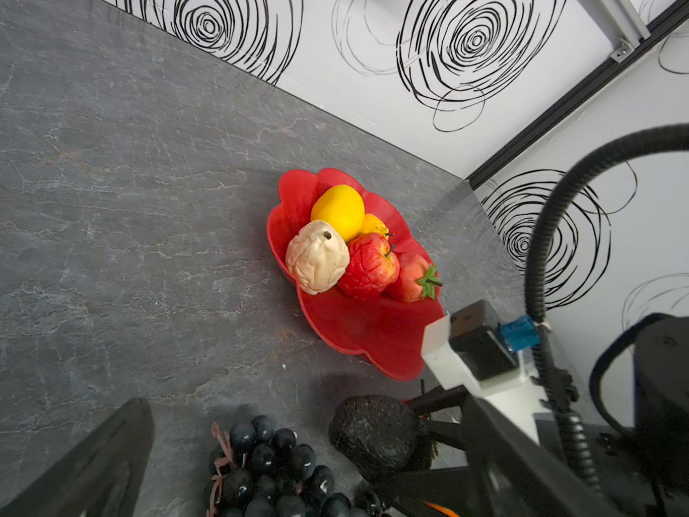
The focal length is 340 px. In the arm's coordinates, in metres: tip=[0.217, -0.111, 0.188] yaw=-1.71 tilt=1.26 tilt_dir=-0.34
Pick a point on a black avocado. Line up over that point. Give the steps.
Black avocado: pixel (376, 435)
Where the gripper would land: (143, 492)
Gap right in the picture: about 0.144 m
Gap up in the picture: about 0.033 m
Picture right, in the arm's axes = (cos(yaw), sin(yaw)) = (cos(-1.71), sin(-1.71)) = (-0.139, -0.990)
Picture up, in the arm's axes = (-sin(yaw), cos(yaw)) = (0.990, -0.139)
Move = gap right * picture right + gap up * picture up = 0.144 * (-0.139, -0.990) + 0.033 * (0.990, -0.139) = (0.013, -0.147) m
New position = tip + move = (0.217, -0.111) + (0.013, -0.147) = (0.230, -0.258) m
Length of the move = sqrt(0.013^2 + (-0.147)^2) = 0.148 m
Lined up to begin with (within 0.02 m)? 0.148 >= 0.02, so no
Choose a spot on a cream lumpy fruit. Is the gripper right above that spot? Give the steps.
Cream lumpy fruit: pixel (317, 257)
Where the gripper would land: (143, 492)
Gap right in the picture: about 0.093 m
Gap up in the picture: about 0.165 m
Picture right, in the arm's axes = (cos(yaw), sin(yaw)) = (cos(-1.71), sin(-1.71)) = (-0.139, -0.990)
Picture up, in the arm's axes = (-sin(yaw), cos(yaw)) = (0.990, -0.139)
Move = gap right * picture right + gap up * picture up = 0.093 * (-0.139, -0.990) + 0.165 * (0.990, -0.139) = (0.150, -0.115) m
New position = tip + move = (0.217, -0.111) + (0.150, -0.115) = (0.367, -0.226) m
Length of the move = sqrt(0.150^2 + (-0.115)^2) = 0.189 m
Lined up (within 0.02 m)? 0.189 >= 0.02, so no
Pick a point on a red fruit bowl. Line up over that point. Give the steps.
Red fruit bowl: pixel (362, 326)
Where the gripper would land: (143, 492)
Gap right in the picture: about 0.198 m
Gap up in the picture: about 0.155 m
Picture right, in the arm's axes = (cos(yaw), sin(yaw)) = (cos(-1.71), sin(-1.71)) = (-0.139, -0.990)
Picture up, in the arm's axes = (-sin(yaw), cos(yaw)) = (0.990, -0.139)
Move = gap right * picture right + gap up * picture up = 0.198 * (-0.139, -0.990) + 0.155 * (0.990, -0.139) = (0.126, -0.218) m
New position = tip + move = (0.217, -0.111) + (0.126, -0.218) = (0.343, -0.329) m
Length of the move = sqrt(0.126^2 + (-0.218)^2) = 0.252 m
Lined up to begin with (within 0.02 m)? 0.252 >= 0.02, so no
